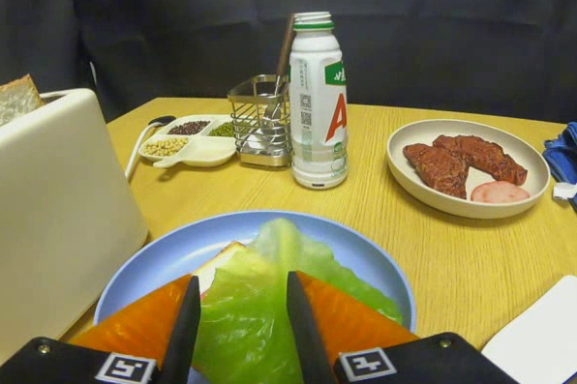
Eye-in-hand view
Quick check: is the white bottle more than 10cm wide?
1) Yes
2) No
Answer: 2)
Image-space vertical direction of the beige plate at [425, 130] relative to the blue plate at [184, 249]: up or down?
1) up
2) down
Answer: 1)
Should the blue plate at [184, 249] go down or up in the frame in order to reach the white bottle?
1) down
2) up
Answer: 2)
To reach the white bottle, does the beige plate at [425, 130] need to go left or right, judging by the image?
1) left
2) right
Answer: 1)
hey, quick one: if someone slid the blue plate at [184, 249] over to the beige plate at [425, 130], would it be getting closer to the camera or farther from it?
1) farther
2) closer
Answer: 1)
left or right: which way does the beige plate at [425, 130] go to reach the blue plate at [184, 249]?
1) left
2) right
Answer: 1)
